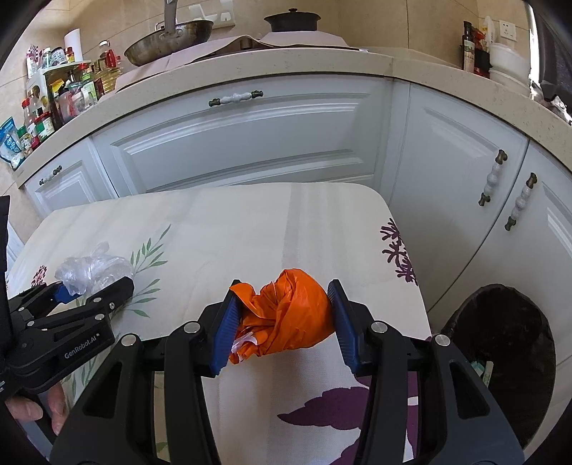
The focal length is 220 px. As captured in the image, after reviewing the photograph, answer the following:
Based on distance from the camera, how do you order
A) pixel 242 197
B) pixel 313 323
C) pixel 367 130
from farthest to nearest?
1. pixel 367 130
2. pixel 242 197
3. pixel 313 323

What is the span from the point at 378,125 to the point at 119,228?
2.105 feet

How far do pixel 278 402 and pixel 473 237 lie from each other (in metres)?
0.48

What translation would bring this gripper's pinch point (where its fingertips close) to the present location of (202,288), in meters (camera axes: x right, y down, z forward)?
(-0.070, 0.010, 0.038)

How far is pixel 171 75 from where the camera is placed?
32.4 cm

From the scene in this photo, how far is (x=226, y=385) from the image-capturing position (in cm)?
11.1

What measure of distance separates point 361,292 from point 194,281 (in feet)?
0.45

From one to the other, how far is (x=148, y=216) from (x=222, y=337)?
9.35 inches

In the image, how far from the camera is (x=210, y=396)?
0.10m

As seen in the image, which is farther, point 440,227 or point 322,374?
point 440,227

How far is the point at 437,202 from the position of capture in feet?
1.45

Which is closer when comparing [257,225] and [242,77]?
[257,225]

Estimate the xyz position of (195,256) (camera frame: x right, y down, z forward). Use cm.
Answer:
(-8.6, 2.4, 19.3)

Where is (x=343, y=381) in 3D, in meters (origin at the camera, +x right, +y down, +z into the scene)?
(0.034, 0.092, 0.109)

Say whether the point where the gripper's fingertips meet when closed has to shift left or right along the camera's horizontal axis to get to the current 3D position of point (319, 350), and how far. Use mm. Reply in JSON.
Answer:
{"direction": "right", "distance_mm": 20}

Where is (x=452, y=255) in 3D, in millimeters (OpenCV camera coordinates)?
(400, 60, 423)

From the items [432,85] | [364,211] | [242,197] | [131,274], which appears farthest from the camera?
[432,85]

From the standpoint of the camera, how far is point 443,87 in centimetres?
28.8

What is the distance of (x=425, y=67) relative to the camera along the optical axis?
305 mm

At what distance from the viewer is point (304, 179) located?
0.61 m

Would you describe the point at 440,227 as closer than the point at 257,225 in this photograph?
No

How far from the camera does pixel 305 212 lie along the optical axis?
0.23 metres

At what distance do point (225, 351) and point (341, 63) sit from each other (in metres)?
0.55

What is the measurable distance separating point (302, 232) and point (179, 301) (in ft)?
0.41

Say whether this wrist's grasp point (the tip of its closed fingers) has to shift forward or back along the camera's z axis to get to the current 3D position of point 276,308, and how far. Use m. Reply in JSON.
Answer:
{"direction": "back", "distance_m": 0.033}

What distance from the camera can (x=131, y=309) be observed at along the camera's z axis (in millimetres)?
151

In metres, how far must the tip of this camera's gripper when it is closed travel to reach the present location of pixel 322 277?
0.05
